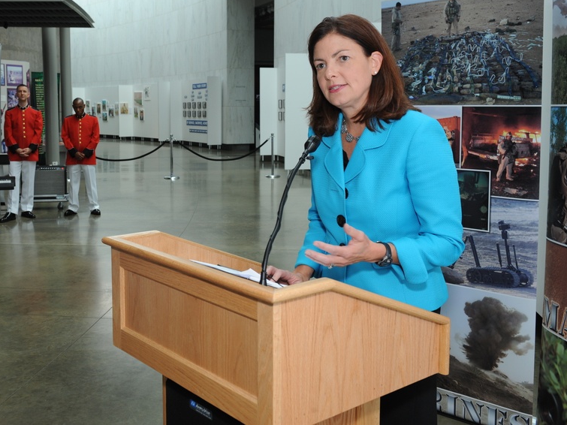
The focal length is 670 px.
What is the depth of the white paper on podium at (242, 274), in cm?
175.7
